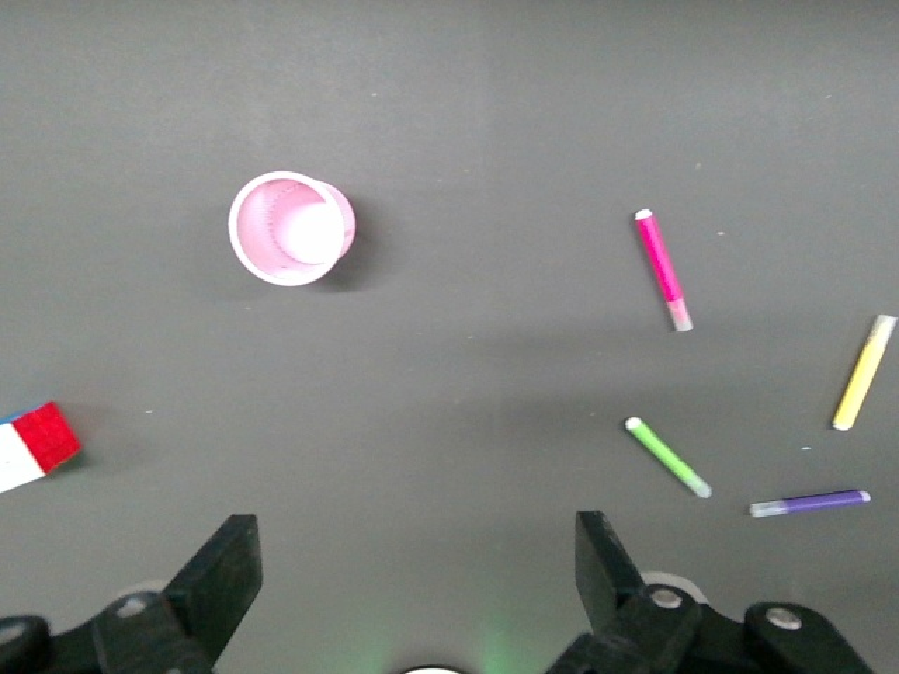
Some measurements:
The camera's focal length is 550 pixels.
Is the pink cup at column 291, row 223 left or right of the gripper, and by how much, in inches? left 5.7 in
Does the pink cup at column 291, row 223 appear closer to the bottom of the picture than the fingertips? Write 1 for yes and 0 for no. 0
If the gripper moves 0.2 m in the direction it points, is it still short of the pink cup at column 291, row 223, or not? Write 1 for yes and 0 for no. 1
